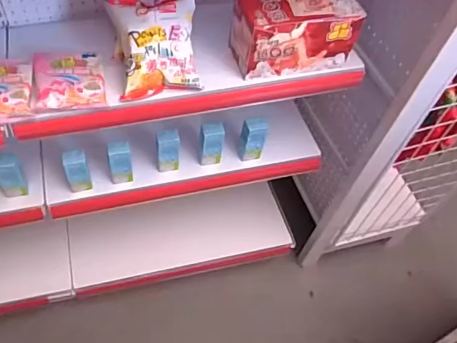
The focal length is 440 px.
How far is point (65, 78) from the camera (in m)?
0.81
